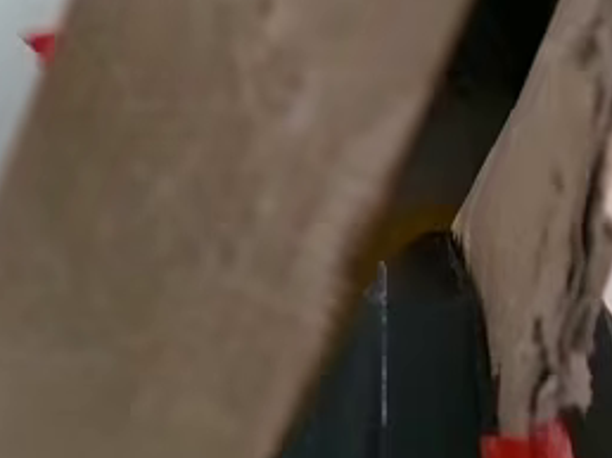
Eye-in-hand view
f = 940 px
1. Is it the spot at (347, 364) or the spot at (342, 107) that's closer to the camera?
The spot at (347, 364)
2. Next, the distance between the spot at (150, 397) and the spot at (606, 444). I need it in millimetres.
Roughly 57 mm
3. What depth would a depth sensor at the camera report for the spot at (314, 236), in millimetres?
Roughly 101 mm
